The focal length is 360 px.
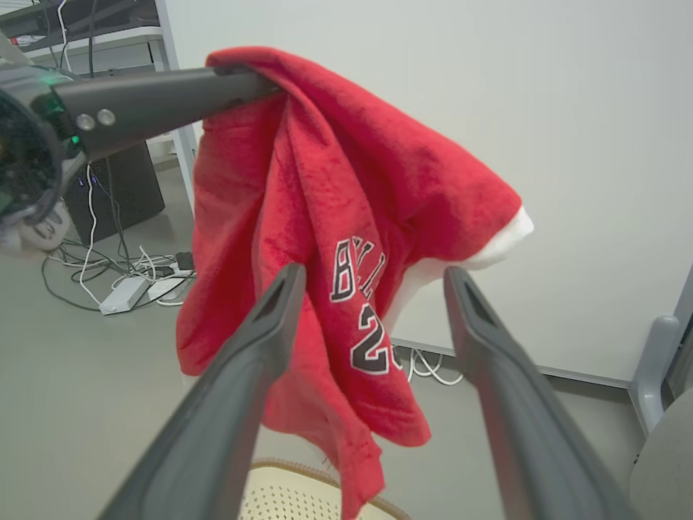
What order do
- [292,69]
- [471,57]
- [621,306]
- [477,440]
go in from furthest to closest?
1. [477,440]
2. [621,306]
3. [471,57]
4. [292,69]

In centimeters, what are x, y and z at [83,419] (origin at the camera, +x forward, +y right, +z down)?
(79.2, -57.2, 34.8)

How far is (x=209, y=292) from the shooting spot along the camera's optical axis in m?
0.149

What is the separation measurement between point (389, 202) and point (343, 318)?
0.049m

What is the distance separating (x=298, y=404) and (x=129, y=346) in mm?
1057

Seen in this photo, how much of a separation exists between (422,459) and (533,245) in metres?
0.435

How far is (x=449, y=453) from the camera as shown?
2.080 feet

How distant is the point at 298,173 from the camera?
12.3 centimetres

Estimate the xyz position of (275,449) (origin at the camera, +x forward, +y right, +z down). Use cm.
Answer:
(67.9, -13.5, 36.1)

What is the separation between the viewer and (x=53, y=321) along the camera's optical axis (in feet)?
3.788

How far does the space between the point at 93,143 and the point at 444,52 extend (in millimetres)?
554

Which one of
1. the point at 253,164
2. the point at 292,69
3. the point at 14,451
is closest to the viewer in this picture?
the point at 292,69

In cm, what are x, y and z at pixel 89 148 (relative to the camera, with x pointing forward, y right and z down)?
(10.4, -7.3, -3.2)

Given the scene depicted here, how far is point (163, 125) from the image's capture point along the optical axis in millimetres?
121

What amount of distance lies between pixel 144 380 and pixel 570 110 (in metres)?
1.045

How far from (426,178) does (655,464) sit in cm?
50.6

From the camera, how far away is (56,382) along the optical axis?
902mm

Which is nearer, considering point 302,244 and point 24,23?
point 302,244

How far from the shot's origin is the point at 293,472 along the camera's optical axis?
0.487 meters

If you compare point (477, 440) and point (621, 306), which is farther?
point (477, 440)

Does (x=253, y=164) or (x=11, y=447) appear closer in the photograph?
(x=253, y=164)

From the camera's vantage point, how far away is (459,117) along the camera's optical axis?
55.3 centimetres

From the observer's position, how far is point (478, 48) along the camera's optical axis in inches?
19.75
